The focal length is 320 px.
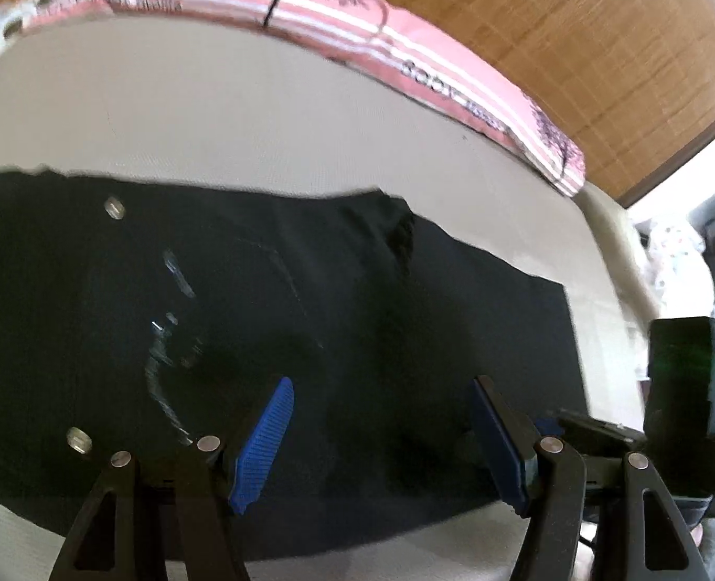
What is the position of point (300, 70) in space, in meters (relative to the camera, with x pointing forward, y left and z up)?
(0.306, 0.070, 0.254)

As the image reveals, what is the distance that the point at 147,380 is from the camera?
128 mm

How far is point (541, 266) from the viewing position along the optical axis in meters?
0.38

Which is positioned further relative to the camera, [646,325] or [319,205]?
[646,325]

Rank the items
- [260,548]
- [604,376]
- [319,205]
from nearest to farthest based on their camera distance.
[260,548], [319,205], [604,376]

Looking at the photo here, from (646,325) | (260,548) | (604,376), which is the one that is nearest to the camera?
(260,548)

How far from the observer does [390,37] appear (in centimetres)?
31.8

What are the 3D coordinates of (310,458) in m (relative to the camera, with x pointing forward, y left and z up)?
(0.153, 0.026, -0.088)

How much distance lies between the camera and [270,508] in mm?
130

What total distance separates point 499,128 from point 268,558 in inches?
22.71

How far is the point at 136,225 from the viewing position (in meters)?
0.15

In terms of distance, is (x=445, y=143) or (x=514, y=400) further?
(x=445, y=143)

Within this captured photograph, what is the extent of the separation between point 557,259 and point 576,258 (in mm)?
100

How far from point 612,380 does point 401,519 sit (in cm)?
44.4

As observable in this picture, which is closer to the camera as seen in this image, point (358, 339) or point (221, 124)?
point (358, 339)

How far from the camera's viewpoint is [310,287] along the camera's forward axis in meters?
0.20

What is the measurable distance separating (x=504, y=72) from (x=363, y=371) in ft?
2.12

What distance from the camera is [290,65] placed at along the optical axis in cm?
30.2

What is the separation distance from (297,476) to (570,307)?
414 mm

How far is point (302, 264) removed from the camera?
0.20 metres

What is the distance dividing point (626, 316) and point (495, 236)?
0.69 m

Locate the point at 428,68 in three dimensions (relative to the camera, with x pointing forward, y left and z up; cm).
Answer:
(35.6, -9.1, 30.2)

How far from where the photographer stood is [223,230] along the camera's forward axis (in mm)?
181
